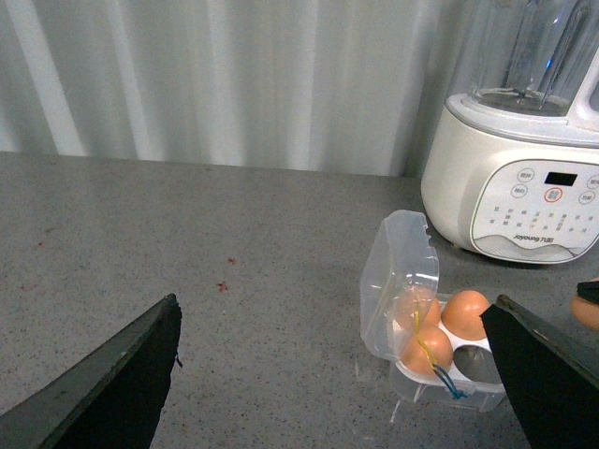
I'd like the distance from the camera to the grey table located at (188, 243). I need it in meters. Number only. 0.487
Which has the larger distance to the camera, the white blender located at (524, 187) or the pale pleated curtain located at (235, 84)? pale pleated curtain
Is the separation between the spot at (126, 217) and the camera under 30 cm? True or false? False.
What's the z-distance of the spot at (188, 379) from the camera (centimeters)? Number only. 31.9
